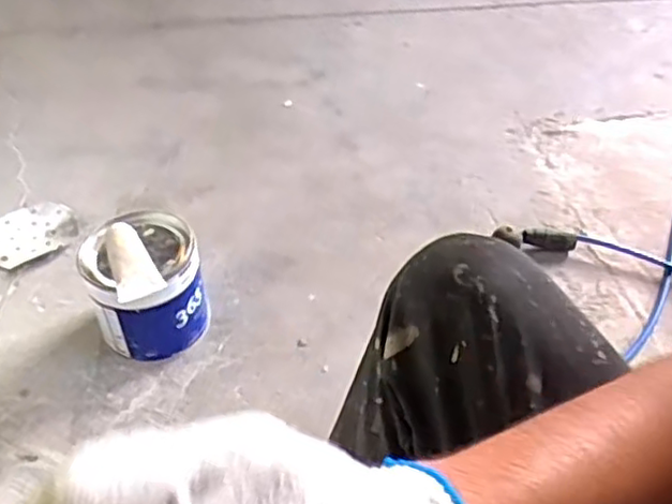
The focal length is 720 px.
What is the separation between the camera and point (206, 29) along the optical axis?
180.1 cm

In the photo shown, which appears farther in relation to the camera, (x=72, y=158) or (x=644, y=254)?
(x=72, y=158)

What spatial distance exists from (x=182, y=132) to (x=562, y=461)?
1257 millimetres

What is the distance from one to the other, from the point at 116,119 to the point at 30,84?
0.278 meters

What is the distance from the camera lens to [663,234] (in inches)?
46.69

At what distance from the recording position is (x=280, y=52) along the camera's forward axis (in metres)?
1.700

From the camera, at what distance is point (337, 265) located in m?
1.149

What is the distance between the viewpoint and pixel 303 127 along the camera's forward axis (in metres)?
1.441

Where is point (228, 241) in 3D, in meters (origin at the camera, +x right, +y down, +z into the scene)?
(-0.175, -0.017, 1.185)

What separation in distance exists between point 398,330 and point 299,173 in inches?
33.47

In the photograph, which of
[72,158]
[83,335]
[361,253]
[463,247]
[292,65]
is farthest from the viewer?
[292,65]

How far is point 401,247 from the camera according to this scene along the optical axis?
3.861 ft

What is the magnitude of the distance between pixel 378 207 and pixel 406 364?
77.7 cm

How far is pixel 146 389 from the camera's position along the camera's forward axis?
98.7 cm

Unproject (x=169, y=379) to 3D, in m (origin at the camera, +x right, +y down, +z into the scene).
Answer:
(-0.228, 0.175, 0.998)

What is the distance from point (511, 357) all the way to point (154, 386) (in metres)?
0.655

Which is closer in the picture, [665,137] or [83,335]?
[83,335]

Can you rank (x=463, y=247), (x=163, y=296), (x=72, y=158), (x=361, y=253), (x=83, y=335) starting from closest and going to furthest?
(x=463, y=247)
(x=163, y=296)
(x=83, y=335)
(x=361, y=253)
(x=72, y=158)

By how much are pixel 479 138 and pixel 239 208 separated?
0.492 m

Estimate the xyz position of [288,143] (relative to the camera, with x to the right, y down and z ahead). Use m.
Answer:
(-0.092, -0.213, 1.408)

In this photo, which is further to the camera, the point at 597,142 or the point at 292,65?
the point at 292,65

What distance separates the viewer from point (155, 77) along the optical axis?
1694 mm

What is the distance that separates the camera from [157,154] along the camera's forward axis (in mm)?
1366
